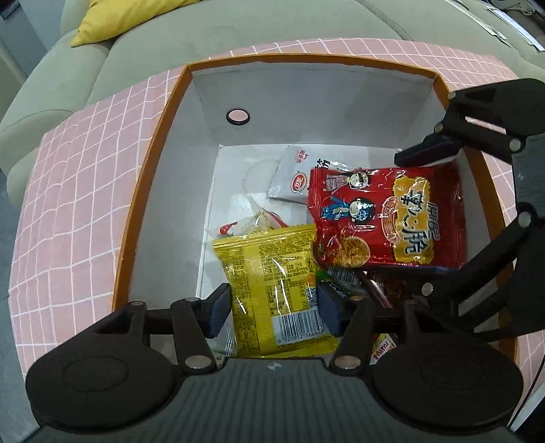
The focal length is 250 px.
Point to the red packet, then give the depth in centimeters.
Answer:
(388,218), 15.6 centimeters

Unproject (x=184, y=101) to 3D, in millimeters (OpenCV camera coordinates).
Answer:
(-69, -97, 170)

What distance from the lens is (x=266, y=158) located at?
260 millimetres

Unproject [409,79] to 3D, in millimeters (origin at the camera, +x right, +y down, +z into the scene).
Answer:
(113, -124, 164)

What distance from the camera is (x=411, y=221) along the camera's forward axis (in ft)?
0.490

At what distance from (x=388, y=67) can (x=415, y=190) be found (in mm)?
103

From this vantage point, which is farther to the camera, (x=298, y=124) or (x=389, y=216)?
(x=298, y=124)

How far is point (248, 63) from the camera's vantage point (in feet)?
0.558

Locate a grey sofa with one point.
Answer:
(238, 30)

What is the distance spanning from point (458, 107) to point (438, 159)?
0.041 metres

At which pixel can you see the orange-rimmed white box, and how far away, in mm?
(159, 129), 142 mm

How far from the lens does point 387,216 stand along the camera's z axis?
0.156 m

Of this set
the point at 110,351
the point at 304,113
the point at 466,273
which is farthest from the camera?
the point at 304,113

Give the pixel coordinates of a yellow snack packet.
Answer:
[272,283]

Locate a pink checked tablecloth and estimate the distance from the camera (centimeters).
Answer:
[75,177], 28.0 centimeters

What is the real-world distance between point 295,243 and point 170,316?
0.288ft

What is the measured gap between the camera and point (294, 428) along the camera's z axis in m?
0.039

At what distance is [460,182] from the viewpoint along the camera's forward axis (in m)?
0.146

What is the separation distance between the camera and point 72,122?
336mm

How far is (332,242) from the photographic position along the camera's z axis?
16.6 centimetres

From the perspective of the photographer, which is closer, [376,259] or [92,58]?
[376,259]

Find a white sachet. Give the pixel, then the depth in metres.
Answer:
[296,170], 0.247 metres

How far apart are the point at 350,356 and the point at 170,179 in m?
0.154
